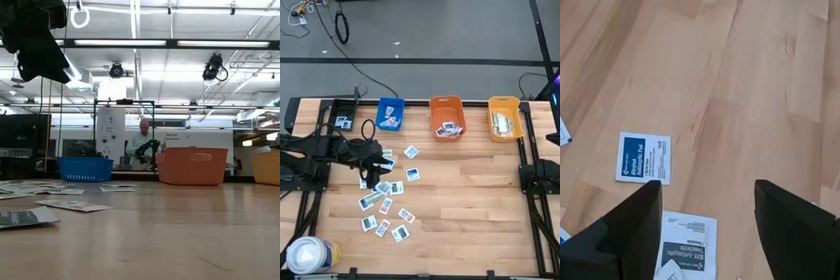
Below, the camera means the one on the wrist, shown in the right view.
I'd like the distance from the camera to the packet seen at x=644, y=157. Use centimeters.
28.7 cm or so.
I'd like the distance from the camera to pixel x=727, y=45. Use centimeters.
38.2 cm or so.
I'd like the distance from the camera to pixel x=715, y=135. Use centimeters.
32.0 cm or so.
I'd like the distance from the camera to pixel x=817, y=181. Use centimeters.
33.1 cm or so.
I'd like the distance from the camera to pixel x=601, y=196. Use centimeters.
26.0 cm or so.
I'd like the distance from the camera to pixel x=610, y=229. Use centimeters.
6.7 cm or so.
